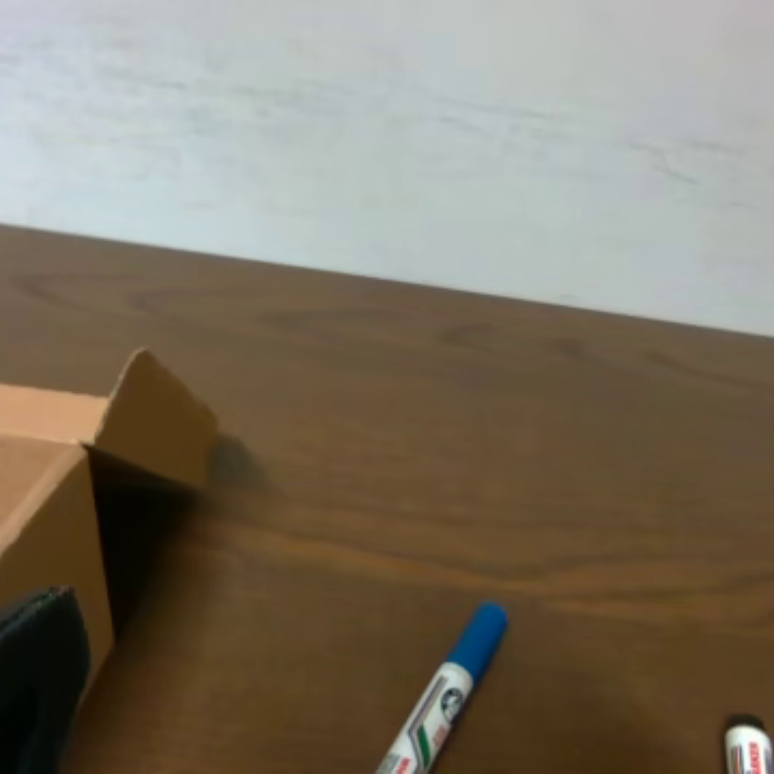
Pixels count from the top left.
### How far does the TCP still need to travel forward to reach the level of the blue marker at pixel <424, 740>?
The gripper's remaining advance to be level with the blue marker at pixel <424, 740> is 9.8 centimetres.

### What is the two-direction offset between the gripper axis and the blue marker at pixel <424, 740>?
In the gripper's frame, pointing the fingers straight at the blue marker at pixel <424, 740> calls for a shift of 0.3 centimetres to the right and 14.4 centimetres down.

